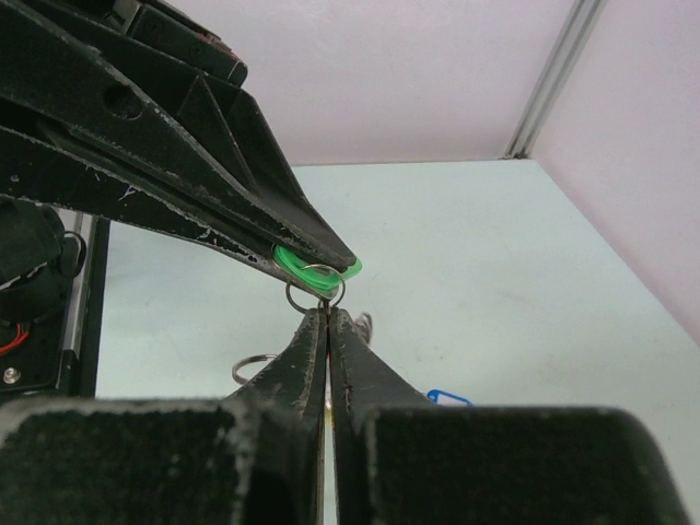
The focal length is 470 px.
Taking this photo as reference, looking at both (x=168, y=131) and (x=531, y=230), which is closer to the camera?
(x=168, y=131)

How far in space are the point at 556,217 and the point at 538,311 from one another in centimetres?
21.5

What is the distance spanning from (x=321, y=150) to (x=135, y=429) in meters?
0.80

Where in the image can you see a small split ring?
(313, 291)

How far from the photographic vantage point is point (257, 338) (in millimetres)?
508

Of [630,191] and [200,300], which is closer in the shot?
[200,300]

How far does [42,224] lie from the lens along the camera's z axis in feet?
1.31

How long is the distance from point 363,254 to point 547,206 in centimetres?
34.1

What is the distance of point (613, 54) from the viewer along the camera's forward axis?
0.70 meters

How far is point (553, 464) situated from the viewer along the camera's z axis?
3.2 centimetres

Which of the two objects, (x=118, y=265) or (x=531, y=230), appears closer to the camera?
(x=118, y=265)

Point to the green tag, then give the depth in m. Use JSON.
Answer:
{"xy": [287, 259], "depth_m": 0.143}

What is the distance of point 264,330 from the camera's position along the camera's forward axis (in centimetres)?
51.5

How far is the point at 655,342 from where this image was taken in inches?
23.61

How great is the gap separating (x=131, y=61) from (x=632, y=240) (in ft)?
2.42

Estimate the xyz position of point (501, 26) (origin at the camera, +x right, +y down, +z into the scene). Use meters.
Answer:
(0.232, -0.362, 0.729)

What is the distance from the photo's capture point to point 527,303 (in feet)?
2.00

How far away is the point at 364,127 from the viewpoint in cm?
79.8

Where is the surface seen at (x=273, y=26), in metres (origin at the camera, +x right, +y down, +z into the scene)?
(-0.105, -0.325, 0.642)
